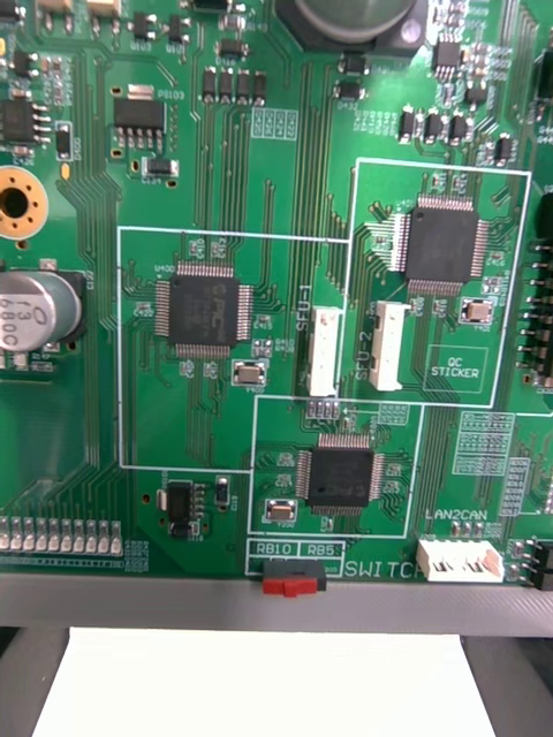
Compute the depth of the board at 186,232 in camera coordinates. (Unit: centimeters) Just the number.
Answer:
6
How far does the capacitor at 39,305 lie from the point of view of this shot? (Unit: centimeters) Just the number.
Answer:
6
The red switch at 294,584 closer than 20cm to the lens? True or false?
Answer:
True
Find the distance between the white socket at 460,561 and the camera. (Unit: centimeters) Just the number.
Answer:
7
How much is the distance from the board at 186,232 to the red switch at 294,584? (Unit: centimeters) Just the number.
Answer:
6
Less than 10cm between the lens and the spot at pixel 398,565? True or false?
Answer:
True
